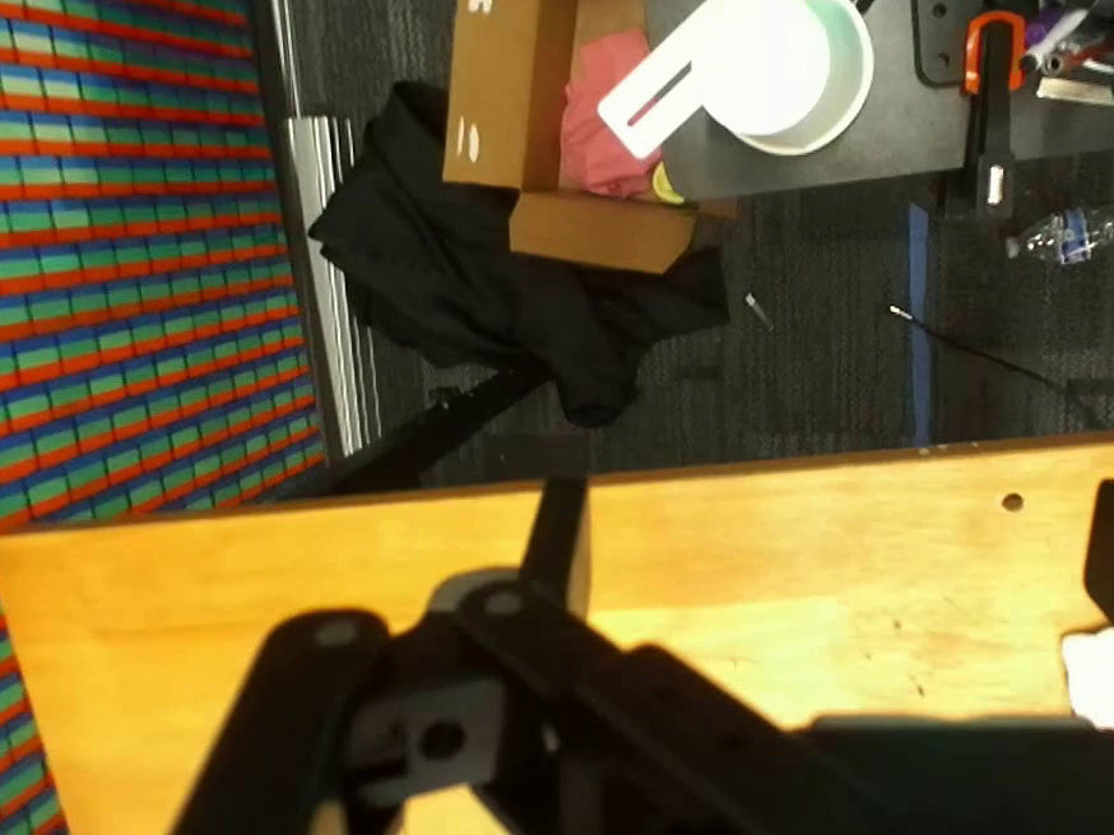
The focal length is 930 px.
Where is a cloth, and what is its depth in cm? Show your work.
Location: (478, 304)
Opposite edges: (348, 174), (647, 350)
Size in the image = √((647 − 348)² + (350 − 174)²) = 347 px
Real size ≈ 48.3 cm
Distance = focal length × real size ÷ size in the image = 930 × 48.3 ÷ 347 = 129.4 cm
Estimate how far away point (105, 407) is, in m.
0.972
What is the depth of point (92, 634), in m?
0.549
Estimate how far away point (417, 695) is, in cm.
11.0
